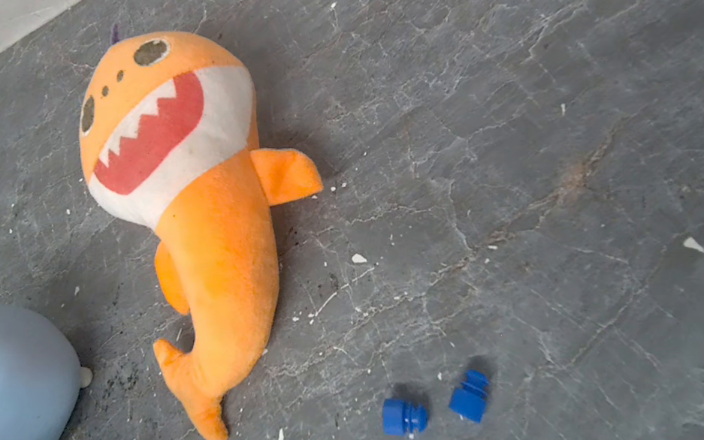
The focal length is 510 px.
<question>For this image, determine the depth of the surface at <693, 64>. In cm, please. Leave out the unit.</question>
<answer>25.2</answer>
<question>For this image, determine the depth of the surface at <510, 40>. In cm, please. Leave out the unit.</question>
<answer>29.4</answer>
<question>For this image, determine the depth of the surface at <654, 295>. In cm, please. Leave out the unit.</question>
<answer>23.4</answer>
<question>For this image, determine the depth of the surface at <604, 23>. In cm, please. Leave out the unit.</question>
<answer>27.4</answer>
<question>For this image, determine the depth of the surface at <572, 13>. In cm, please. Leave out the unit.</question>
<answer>28.3</answer>
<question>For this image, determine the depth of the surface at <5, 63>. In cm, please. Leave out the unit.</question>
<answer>52.7</answer>
